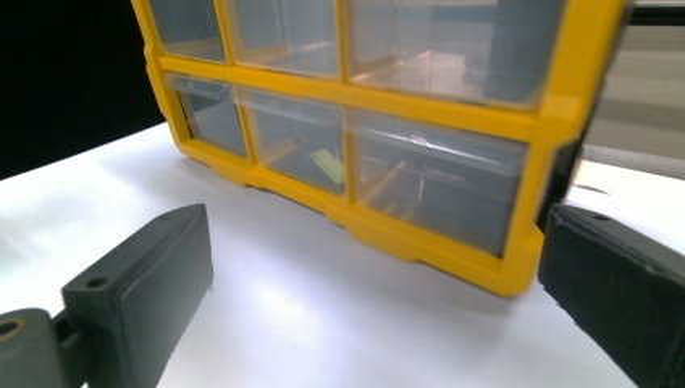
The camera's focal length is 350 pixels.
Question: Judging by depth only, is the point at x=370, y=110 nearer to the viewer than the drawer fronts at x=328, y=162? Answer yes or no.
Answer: Yes.

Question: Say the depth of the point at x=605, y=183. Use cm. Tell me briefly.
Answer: From where the picture was taken, the point at x=605, y=183 is about 36.0 cm away.

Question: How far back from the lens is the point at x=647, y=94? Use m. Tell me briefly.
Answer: Measured from the camera, the point at x=647, y=94 is 1.121 m away.

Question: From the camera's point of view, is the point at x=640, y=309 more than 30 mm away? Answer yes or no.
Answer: Yes.

